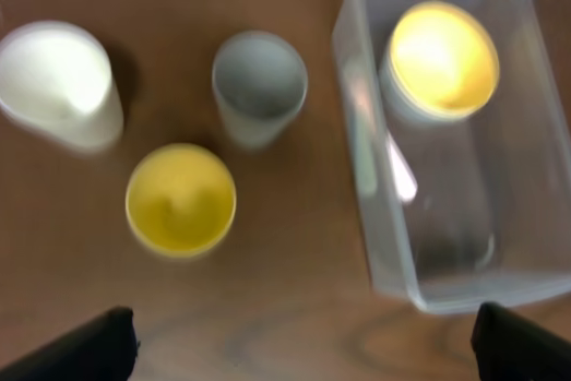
Operator: The white cup at (50,75) sideways from the fingers: how far? Measure in meters.
Robot: left 0.201 m
Operator: The yellow cup at (181,190) sideways from the fingers: how far? Measure in meters.
Robot: left 0.105 m
Operator: The yellow bowl at (443,58) sideways from the fingers: how far? Measure in meters.
Robot: right 0.164 m
Operator: How far forward until the jaws are level with the white cup at (50,75)? Measure in meters.
Robot: 0.230 m
Operator: Give the up/down error between the gripper's forward axis and the yellow bowl at (443,58), measured in the wrist camera view. Measure in meters.
Robot: up 0.038 m
